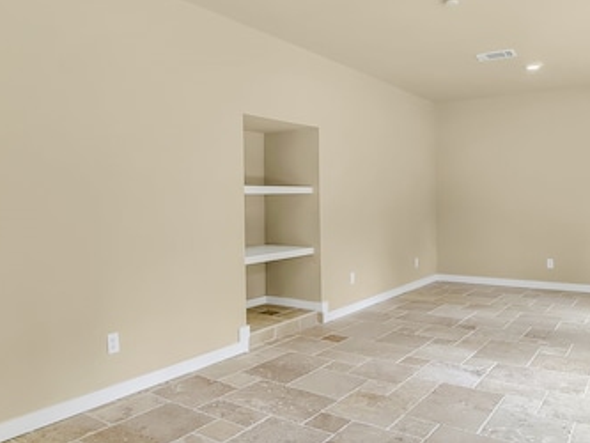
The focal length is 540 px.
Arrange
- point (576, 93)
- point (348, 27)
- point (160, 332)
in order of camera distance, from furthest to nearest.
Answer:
1. point (576, 93)
2. point (348, 27)
3. point (160, 332)

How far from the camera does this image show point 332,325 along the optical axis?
5.07 metres

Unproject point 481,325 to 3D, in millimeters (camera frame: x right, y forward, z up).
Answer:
(1744, 5006, -963)

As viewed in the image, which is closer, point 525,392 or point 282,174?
point 525,392

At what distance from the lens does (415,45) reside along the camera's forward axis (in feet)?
15.4

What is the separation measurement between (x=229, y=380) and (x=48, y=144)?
1.85 metres

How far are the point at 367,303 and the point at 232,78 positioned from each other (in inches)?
117

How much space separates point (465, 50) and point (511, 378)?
2.93 meters

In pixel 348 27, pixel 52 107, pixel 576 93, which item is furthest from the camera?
pixel 576 93

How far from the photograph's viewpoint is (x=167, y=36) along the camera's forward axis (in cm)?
353

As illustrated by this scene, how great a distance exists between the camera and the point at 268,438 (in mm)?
2768

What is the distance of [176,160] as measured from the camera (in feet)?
11.8

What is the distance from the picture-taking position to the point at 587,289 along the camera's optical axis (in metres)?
6.53

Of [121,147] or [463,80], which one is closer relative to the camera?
[121,147]

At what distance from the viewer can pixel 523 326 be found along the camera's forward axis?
4.90 metres

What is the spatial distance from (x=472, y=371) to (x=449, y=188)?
417 centimetres

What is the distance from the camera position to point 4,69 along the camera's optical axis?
272 cm

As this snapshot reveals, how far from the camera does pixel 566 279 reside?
6685mm

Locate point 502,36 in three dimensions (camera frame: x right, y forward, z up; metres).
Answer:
(1.75, 4.43, 1.56)

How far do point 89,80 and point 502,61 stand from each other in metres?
3.98

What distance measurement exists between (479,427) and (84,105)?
2.80 meters

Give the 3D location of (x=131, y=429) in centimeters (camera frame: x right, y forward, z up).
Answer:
(-86, 289, -110)

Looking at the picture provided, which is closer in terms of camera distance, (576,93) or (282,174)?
(282,174)
